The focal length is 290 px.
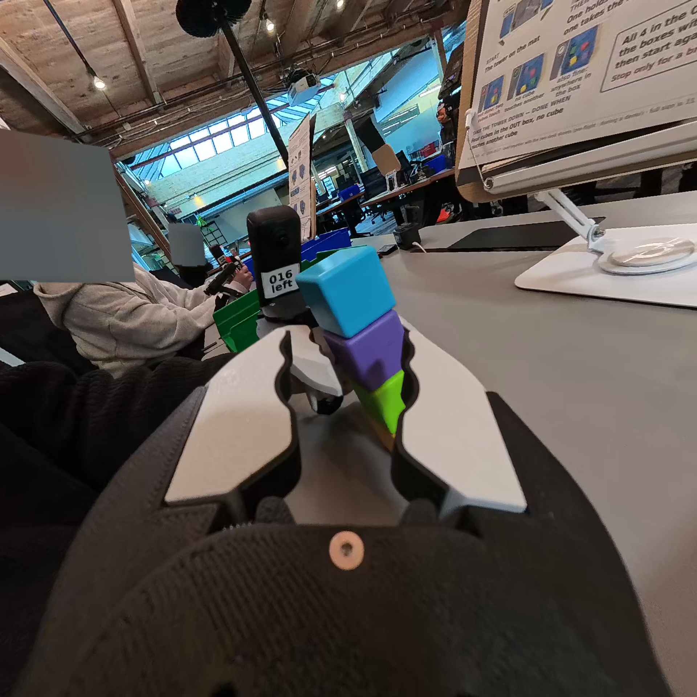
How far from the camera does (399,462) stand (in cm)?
7.5

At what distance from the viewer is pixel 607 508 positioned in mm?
162

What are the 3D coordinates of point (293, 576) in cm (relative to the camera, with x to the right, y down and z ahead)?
(-0.9, 3.7, 4.7)

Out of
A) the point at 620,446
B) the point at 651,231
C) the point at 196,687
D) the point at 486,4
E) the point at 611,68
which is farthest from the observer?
the point at 651,231

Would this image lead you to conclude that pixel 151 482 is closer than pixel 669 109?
Yes

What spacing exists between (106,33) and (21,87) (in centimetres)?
117.9

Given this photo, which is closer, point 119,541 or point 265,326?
point 119,541

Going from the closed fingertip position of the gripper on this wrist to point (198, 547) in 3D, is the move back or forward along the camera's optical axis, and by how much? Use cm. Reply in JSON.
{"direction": "back", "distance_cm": 9.5}

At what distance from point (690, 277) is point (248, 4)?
7.516ft

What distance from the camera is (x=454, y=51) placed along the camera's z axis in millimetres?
1723

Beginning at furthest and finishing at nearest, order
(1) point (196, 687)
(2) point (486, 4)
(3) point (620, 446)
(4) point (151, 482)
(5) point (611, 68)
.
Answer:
(2) point (486, 4) > (5) point (611, 68) > (3) point (620, 446) > (4) point (151, 482) > (1) point (196, 687)

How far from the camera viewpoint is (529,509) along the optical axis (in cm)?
6.1

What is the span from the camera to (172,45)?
3993mm

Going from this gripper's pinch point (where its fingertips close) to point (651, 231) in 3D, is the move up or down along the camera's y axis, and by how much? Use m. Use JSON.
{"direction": "up", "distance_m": 0.139}

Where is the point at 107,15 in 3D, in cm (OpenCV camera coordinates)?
(-261.9, -362.3, 318.4)

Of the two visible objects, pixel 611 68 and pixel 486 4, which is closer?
pixel 611 68

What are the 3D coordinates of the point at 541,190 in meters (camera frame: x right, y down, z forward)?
(0.194, -0.159, 0.293)

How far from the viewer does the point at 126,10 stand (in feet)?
9.53

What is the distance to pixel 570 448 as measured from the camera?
0.643 feet

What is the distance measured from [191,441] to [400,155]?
4832 millimetres

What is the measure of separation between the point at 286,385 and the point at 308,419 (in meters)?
0.25

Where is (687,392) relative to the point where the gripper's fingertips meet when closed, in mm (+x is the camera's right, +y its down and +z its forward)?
(226, 36, 49)

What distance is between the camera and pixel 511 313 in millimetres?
350

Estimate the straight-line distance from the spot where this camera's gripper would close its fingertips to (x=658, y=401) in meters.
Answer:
0.22

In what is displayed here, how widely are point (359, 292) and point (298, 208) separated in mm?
1308

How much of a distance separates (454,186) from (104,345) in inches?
91.08

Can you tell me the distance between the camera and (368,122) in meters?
2.45
